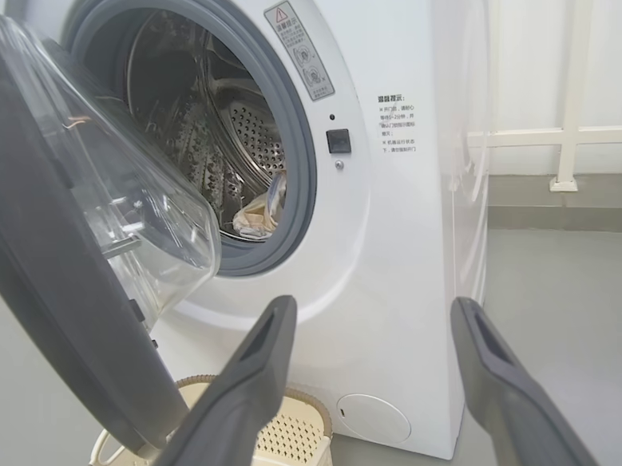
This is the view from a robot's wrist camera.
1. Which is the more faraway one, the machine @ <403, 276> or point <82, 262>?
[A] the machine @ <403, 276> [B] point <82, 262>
[A]
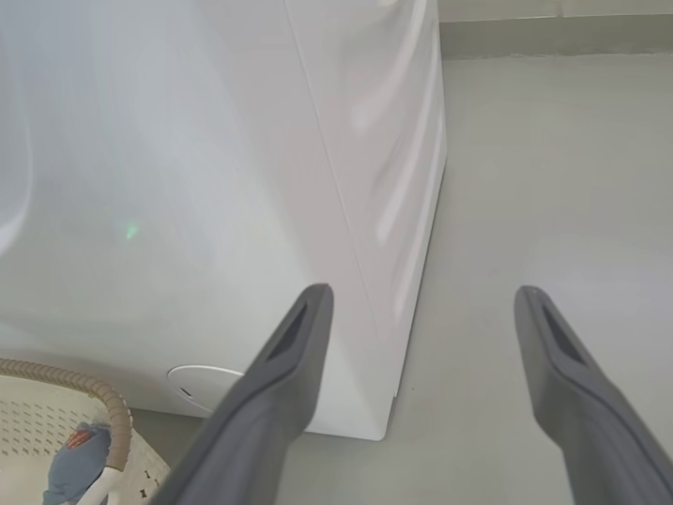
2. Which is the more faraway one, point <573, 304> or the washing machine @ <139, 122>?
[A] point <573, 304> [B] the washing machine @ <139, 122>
[A]
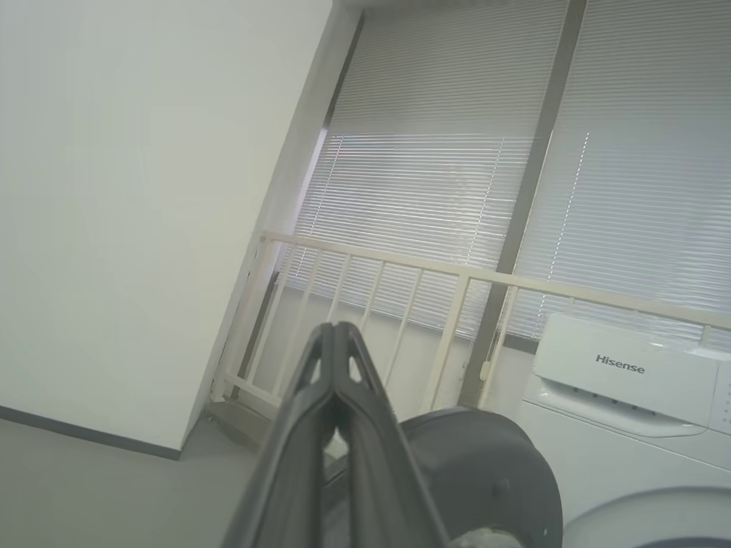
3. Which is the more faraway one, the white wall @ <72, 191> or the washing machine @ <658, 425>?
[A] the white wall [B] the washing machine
[A]
